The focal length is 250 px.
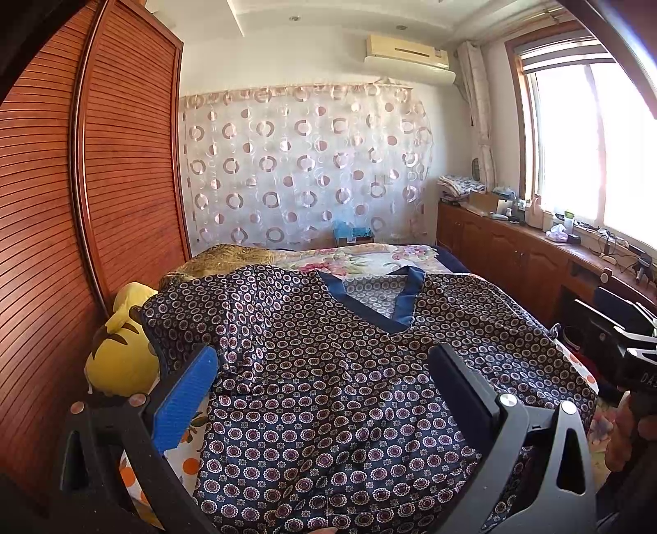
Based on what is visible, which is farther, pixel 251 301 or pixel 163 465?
pixel 251 301

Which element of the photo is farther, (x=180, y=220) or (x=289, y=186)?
(x=289, y=186)

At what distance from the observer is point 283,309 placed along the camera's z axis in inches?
17.08

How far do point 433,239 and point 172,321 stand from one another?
2.354 metres

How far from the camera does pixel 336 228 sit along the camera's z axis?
7.031 ft

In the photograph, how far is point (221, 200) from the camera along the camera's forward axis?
1993 millimetres

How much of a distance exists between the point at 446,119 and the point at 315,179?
1397mm

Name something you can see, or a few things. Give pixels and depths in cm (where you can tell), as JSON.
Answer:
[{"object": "wooden slatted wardrobe", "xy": [82, 206]}, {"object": "yellow plush toy", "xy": [123, 353], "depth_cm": 44.1}, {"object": "plain blue V-neck band", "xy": [405, 304]}]

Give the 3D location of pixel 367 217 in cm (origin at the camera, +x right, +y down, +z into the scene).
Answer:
(39.4, -51.4, 215.1)

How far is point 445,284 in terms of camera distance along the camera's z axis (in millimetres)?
505

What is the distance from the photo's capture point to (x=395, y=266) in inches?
50.56

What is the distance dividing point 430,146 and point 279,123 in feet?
4.378

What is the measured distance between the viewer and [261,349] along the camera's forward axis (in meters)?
0.334

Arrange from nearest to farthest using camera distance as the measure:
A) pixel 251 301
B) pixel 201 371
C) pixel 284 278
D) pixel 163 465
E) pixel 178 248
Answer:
1. pixel 163 465
2. pixel 201 371
3. pixel 251 301
4. pixel 284 278
5. pixel 178 248

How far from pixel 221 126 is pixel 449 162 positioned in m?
2.068

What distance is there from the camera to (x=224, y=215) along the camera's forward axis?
2045 millimetres

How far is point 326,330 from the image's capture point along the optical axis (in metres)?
0.387

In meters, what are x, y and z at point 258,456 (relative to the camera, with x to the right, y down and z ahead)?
(-0.061, 0.172, 0.190)
